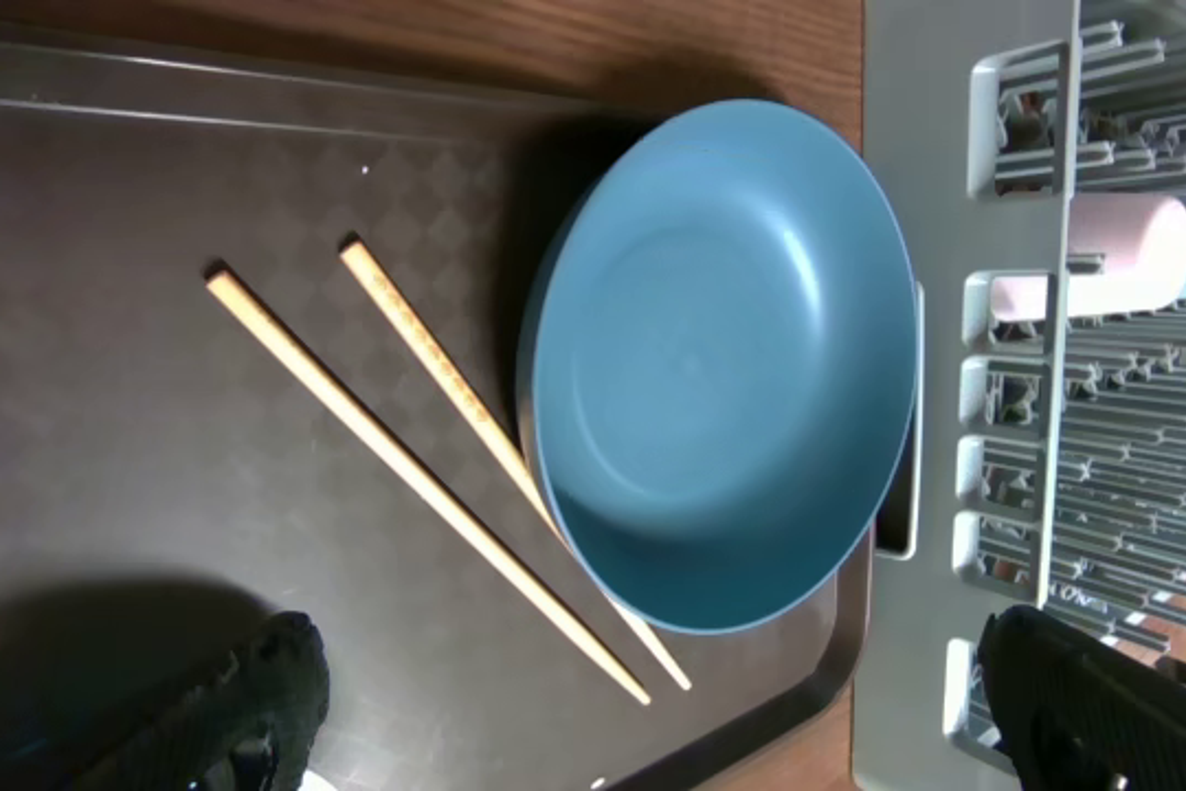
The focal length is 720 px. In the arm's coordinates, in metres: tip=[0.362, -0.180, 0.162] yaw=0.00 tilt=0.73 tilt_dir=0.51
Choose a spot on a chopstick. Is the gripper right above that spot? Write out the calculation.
Chopstick: at (227, 286)
Where the gripper would land: (320, 447)
Offset right in the picture ≈ -0.024 m
Offset up in the picture ≈ 0.049 m
Picture right, in the arm's axes = (cos(yaw), sin(yaw)) = (cos(0.00), sin(0.00)) = (1.000, 0.000)
Picture up, in the arm's axes = (-sin(yaw), cos(yaw)) = (0.000, 1.000)
Move = offset right × picture right + offset up × picture up = -0.024 × (1.000, 0.000) + 0.049 × (0.000, 1.000) = (-0.024, 0.049) m
Goal = tip + move = (0.362, -0.180) + (-0.024, 0.049) = (0.338, -0.131) m
Length of the move = √((-0.024)² + 0.049²) = 0.055 m
Lined up (within 0.02 m)? 0.055 ≥ 0.02, so no
